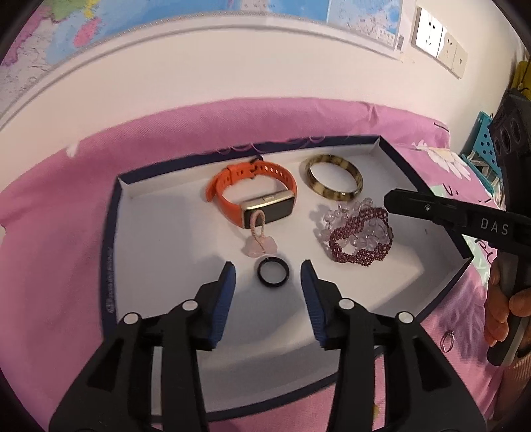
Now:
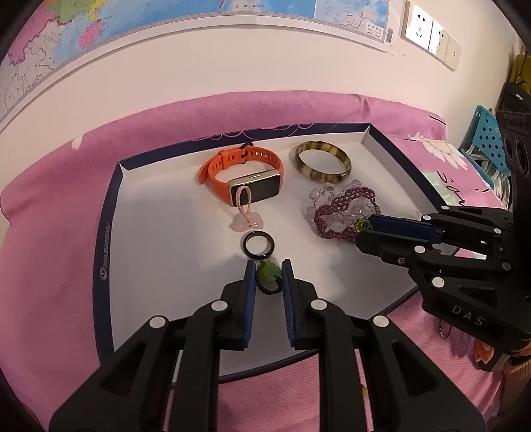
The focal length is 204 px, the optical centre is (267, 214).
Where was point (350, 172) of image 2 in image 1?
[362, 190]
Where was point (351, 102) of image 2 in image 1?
[359, 111]
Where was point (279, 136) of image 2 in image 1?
[289, 148]
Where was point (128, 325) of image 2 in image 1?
hidden
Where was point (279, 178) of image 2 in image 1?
[293, 199]
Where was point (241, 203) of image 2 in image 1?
[255, 227]
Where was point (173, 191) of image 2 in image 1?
[178, 209]
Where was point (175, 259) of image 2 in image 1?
[185, 287]
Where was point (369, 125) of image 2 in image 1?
[379, 137]
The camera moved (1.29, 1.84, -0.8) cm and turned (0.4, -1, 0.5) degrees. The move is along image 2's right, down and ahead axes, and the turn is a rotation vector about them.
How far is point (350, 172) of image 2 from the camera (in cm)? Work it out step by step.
In image 1: (362, 190)
Lens distortion: too large to triangulate
Estimated depth ≈ 20.1 cm
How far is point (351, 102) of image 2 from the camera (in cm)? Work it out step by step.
In image 1: (359, 111)
Lens distortion: too large to triangulate
Estimated depth ≈ 26.7 cm
